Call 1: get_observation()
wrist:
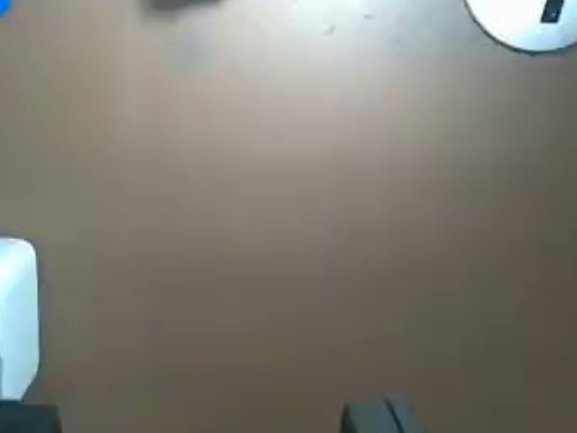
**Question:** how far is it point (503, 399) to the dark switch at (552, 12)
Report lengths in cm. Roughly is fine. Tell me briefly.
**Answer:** I get 37 cm.

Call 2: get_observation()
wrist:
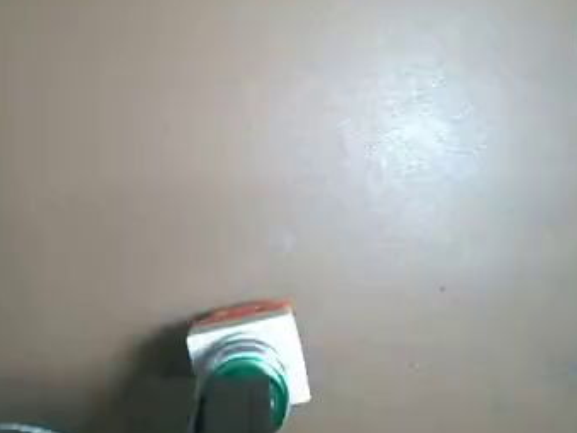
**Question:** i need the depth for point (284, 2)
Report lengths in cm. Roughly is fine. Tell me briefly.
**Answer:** It's roughly 26 cm from the lens.

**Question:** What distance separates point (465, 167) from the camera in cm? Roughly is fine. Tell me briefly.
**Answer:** I'd estimate 26 cm.

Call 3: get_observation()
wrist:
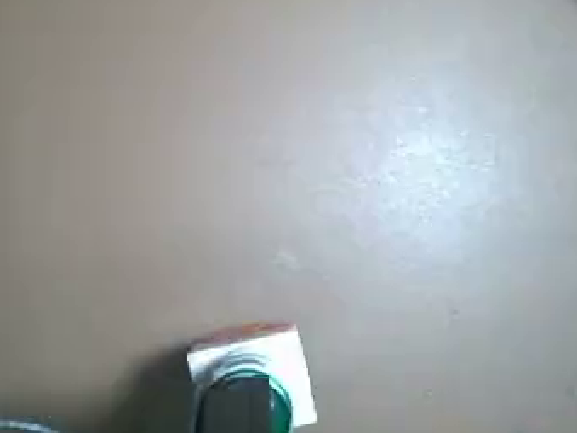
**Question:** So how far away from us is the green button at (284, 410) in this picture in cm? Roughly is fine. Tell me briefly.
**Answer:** Roughly 20 cm from the viewpoint.

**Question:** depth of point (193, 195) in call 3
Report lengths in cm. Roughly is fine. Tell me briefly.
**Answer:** That's 26 cm.

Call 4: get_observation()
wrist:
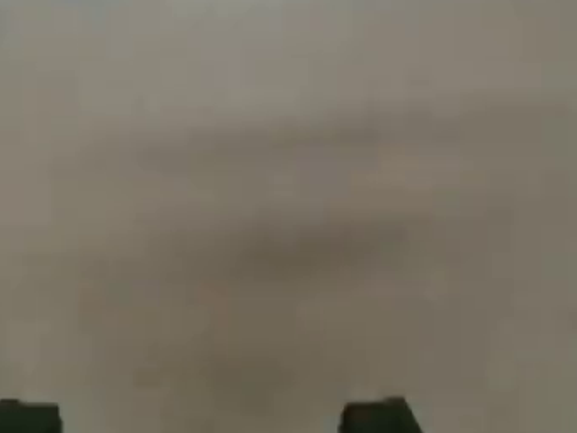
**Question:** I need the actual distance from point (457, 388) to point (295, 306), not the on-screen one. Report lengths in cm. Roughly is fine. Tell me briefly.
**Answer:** About 15 cm.

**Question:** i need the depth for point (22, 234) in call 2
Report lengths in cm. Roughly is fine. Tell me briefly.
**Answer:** I'd say 26 cm.

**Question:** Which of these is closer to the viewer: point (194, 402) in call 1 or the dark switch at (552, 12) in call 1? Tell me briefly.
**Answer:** Pretty sure it's the dark switch at (552, 12) in call 1.

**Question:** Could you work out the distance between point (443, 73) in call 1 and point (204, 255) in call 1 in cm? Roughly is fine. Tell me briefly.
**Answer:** Just about 27 cm.

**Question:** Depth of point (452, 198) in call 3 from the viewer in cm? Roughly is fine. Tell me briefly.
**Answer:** 26 cm.

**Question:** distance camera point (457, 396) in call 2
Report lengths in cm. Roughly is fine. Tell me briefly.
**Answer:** Somewhere near 27 cm.

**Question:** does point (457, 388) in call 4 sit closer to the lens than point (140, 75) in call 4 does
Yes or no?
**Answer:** no

